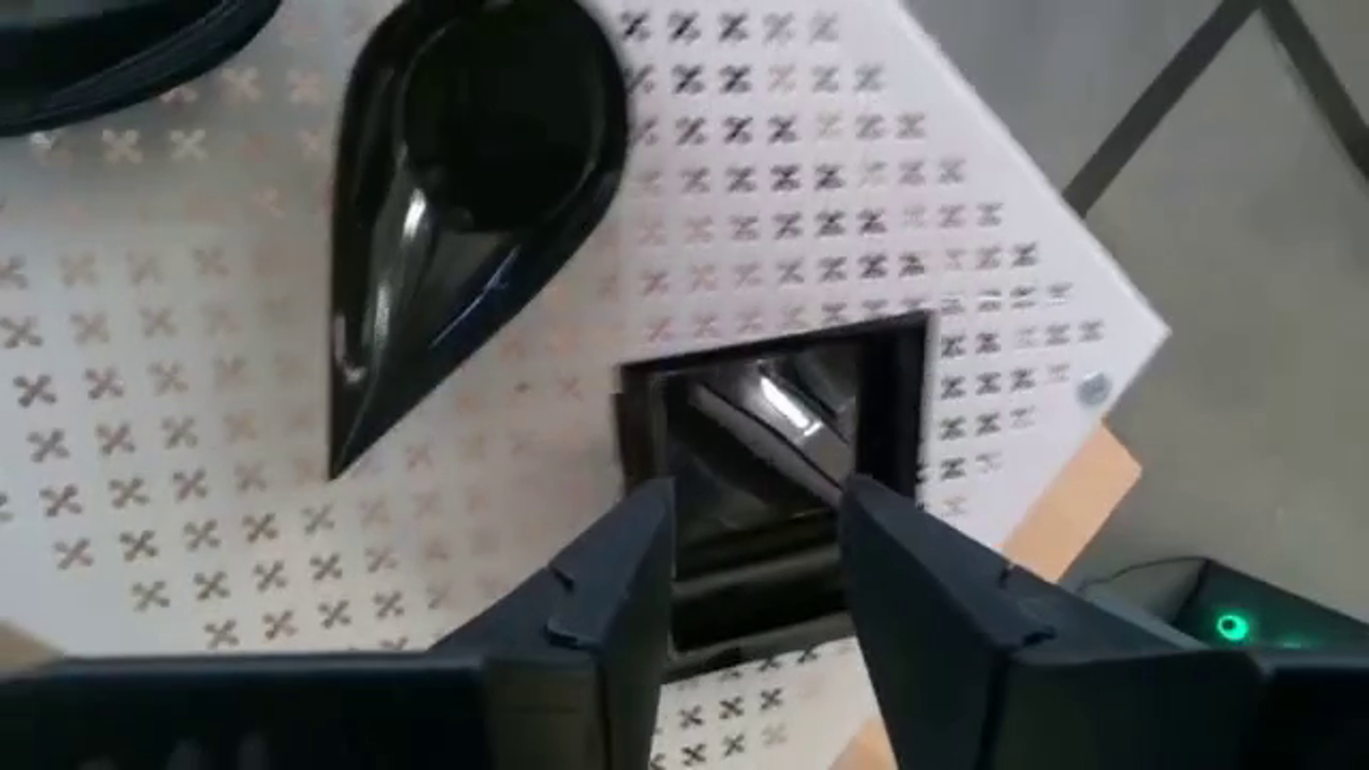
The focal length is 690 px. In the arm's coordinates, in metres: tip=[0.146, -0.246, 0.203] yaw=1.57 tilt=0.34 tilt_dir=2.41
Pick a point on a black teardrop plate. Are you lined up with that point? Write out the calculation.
Black teardrop plate: pixel (482, 146)
Going straight down, the gripper lands at: (682, 436)
Offset right in the picture ≈ -0.044 m
Offset up in the picture ≈ 0.063 m
Picture right, in the arm's axes = (cos(yaw), sin(yaw)) = (cos(1.57), sin(1.57)) = (0.001, 1.000)
Picture up, in the arm's axes = (-sin(yaw), cos(yaw)) = (-1.000, 0.001)
Move = offset right × picture right + offset up × picture up = -0.044 × (0.001, 1.000) + 0.063 × (-1.000, 0.001) = (-0.063, -0.044) m
Target = tip + move = (0.146, -0.246) + (-0.063, -0.044) = (0.083, -0.290) m
Distance to move = √((-0.063)² + (-0.044)²) = 0.077 m
Lined up (within 0.02 m)? 0.077 ≥ 0.02, so no
